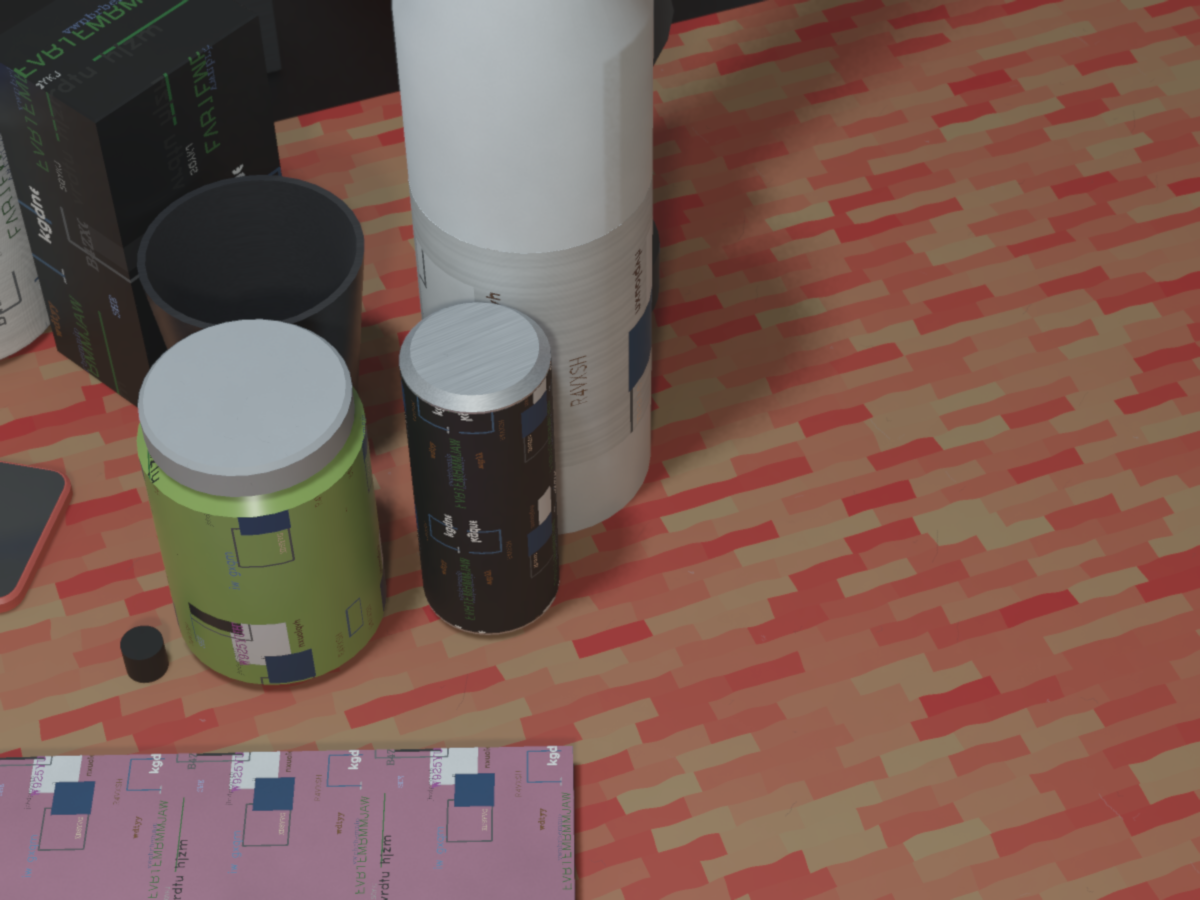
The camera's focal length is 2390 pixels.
The estimated depth of the can at (482, 465) from the camera is 84 cm.
The estimated depth of the jar at (263, 500) from the camera is 82 cm.
Between the spot at (656, 328) and the spot at (570, 331), the object deeper in the scene is the spot at (656, 328).
Between the jar at (263, 500) and the cap at (144, 654), the distance is 11 cm.
Seen from the camera, the cap at (144, 654) lies at a depth of 90 cm.
The actual distance between the spot at (302, 416) and the box at (124, 152) is close to 14 cm.
The camera is separated from the box at (124, 152) by 89 cm.
From the look of it, the spot at (83, 287) is 96 cm from the camera.
